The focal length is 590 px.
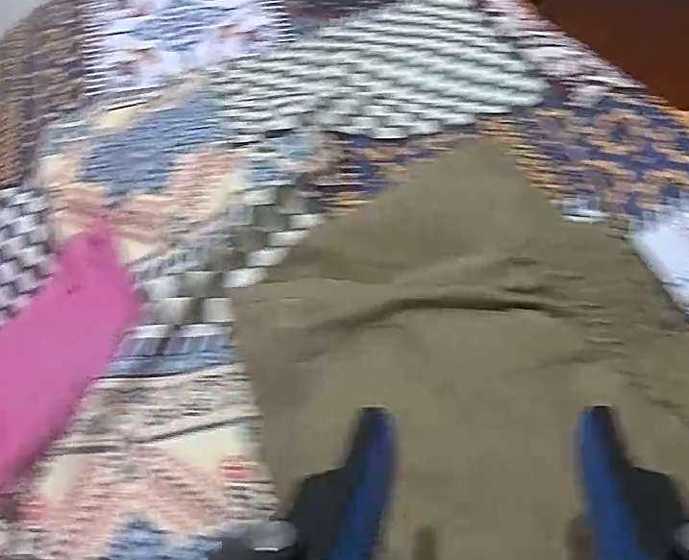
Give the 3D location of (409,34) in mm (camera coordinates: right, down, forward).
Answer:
(54, -232, 524)

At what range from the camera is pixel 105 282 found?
37.7cm

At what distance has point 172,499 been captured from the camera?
252mm

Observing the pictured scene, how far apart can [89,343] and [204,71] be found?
0.310 meters

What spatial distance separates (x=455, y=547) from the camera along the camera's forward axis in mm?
182

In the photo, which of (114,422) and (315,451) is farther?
(114,422)

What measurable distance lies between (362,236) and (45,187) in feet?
0.991

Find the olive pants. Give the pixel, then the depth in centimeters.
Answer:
[485,311], 25.9 centimeters

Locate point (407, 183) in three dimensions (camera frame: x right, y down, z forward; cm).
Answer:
(3.6, -5.5, 33.5)

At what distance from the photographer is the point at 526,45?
1.584 feet

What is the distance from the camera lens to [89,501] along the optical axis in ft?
0.830

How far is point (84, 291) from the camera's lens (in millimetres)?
377

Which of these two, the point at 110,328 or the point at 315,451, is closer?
the point at 315,451

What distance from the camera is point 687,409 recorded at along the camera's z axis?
20.1 cm

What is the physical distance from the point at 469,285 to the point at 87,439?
20.2 centimetres

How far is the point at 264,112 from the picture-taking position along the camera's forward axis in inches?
17.55

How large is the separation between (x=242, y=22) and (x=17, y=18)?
0.996m

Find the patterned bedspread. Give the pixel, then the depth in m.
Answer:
(178, 119), 0.437 m

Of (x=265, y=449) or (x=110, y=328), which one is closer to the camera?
(x=265, y=449)
